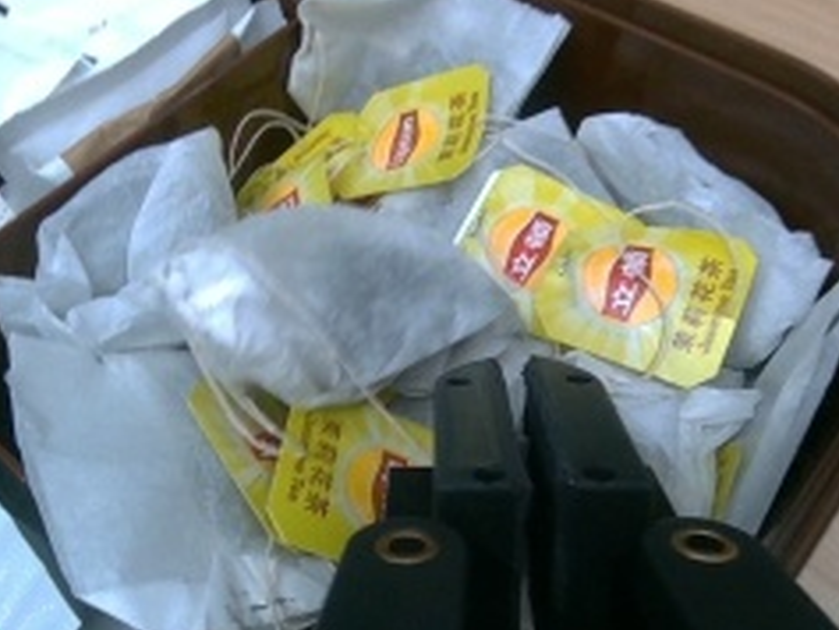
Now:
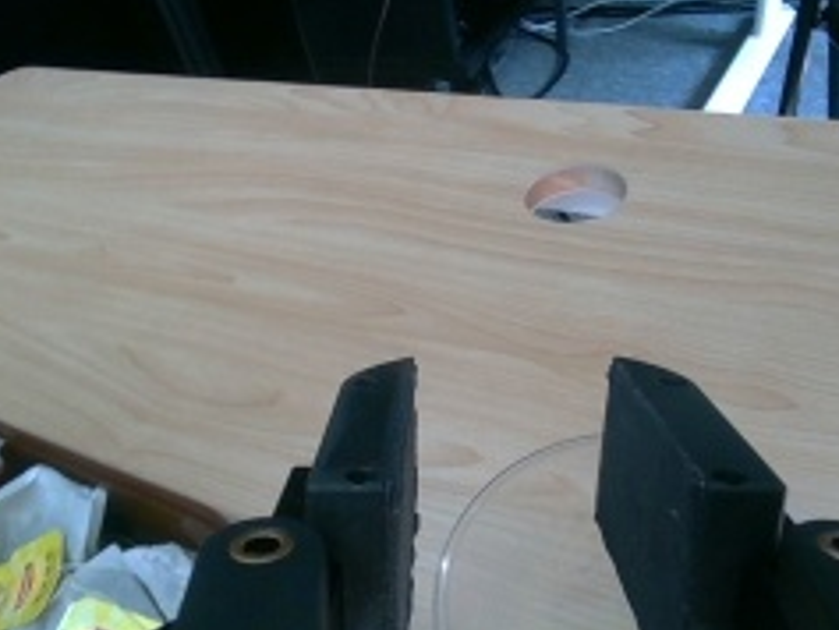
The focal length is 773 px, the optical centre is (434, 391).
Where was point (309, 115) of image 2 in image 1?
out of view
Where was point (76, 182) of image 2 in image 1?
out of view
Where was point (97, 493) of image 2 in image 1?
[554, 22]
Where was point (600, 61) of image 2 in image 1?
out of view
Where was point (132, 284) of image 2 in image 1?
out of view
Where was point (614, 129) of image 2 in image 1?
out of view
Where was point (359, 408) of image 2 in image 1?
on the gripper
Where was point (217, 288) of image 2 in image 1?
out of view
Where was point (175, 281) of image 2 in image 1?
out of view
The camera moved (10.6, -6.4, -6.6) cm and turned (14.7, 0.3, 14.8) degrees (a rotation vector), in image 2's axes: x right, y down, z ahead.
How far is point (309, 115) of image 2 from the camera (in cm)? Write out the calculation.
Same point in image 1: out of view, so can't triangulate
Estimated depth ≈ 49.6 cm
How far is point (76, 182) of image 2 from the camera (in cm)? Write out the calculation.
Same point in image 1: out of view, so can't triangulate
Estimated depth ≈ 49.4 cm
